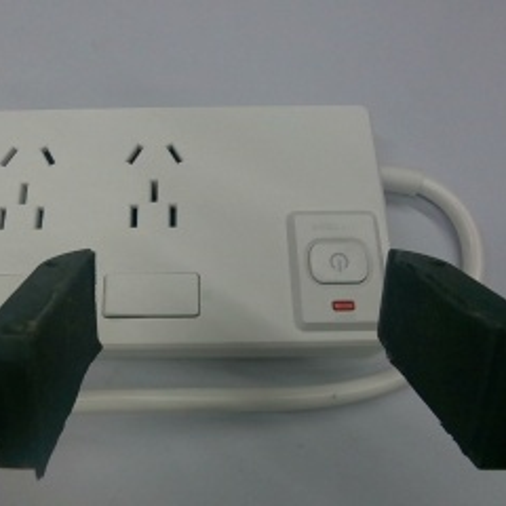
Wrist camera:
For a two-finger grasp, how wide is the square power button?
1.8 centimeters

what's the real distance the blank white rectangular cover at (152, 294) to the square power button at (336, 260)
5.7 centimeters

